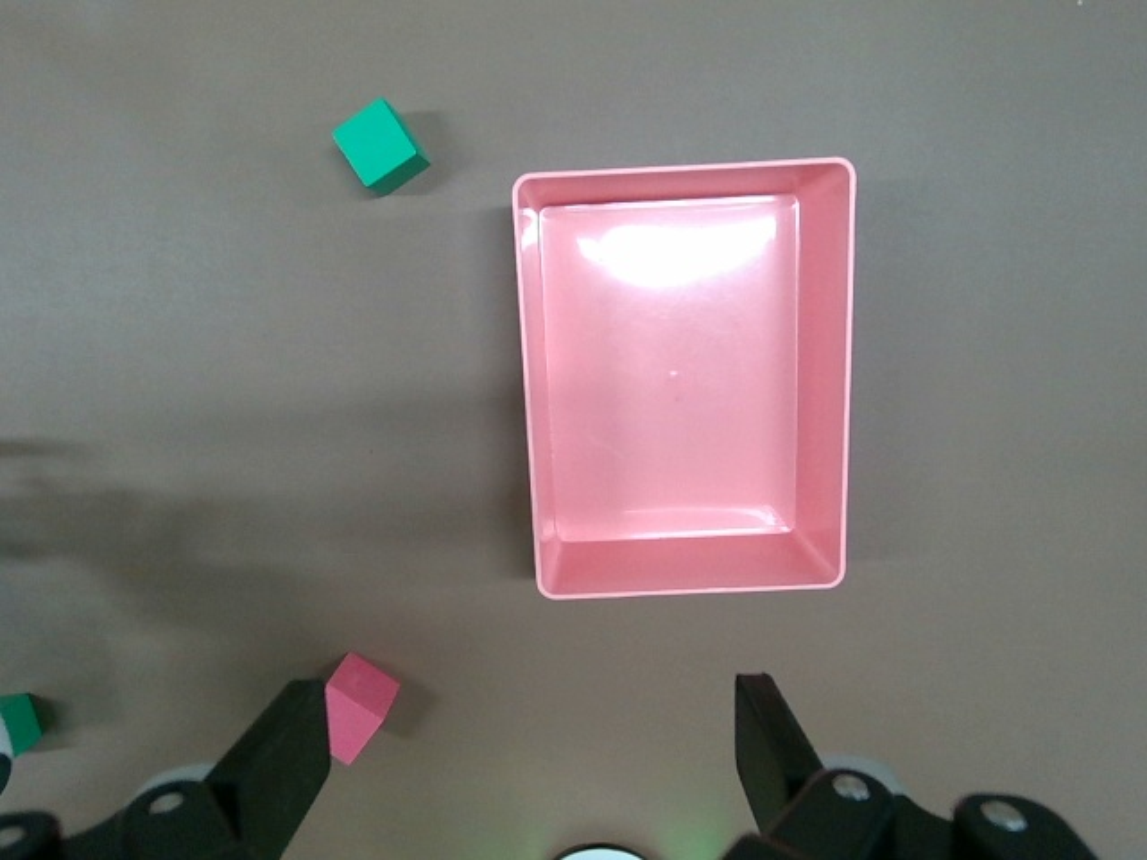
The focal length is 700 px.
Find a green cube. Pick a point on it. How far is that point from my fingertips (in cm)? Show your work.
Where the fingertips would meet: at (531, 685), depth ~ 16.4 cm
Green cube: at (377, 142), depth ~ 52.7 cm
Forward = object depth - fingertip depth = 52.7 - 16.4 = 36.3 cm
Right of the fingertips ~ -14.2 cm
Down from the fingertips ~ -28.2 cm
Distance = sqrt(forward**2 + right**2 + down**2) = sqrt(36.3**2 + (-14.2)**2 + (-28.2)**2) = 48.1 cm
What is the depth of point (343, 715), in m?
0.622
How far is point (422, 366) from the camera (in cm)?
61.4
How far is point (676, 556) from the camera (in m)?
0.602
